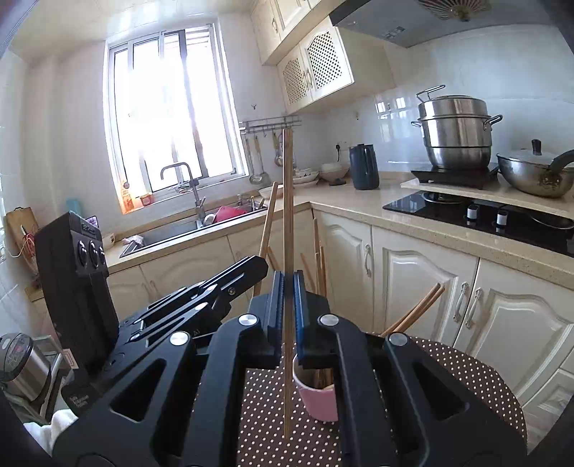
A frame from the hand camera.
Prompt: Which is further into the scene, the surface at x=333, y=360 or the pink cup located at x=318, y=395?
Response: The pink cup located at x=318, y=395

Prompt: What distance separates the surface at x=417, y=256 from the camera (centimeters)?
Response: Around 57.7 centimeters

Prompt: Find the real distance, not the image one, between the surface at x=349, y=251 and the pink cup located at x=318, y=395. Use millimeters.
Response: Around 740 millimeters

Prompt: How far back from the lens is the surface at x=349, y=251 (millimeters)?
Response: Around 891 millimeters

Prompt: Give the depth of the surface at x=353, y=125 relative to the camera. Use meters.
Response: Around 1.318 meters

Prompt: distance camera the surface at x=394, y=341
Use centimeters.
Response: Around 6.5 centimeters

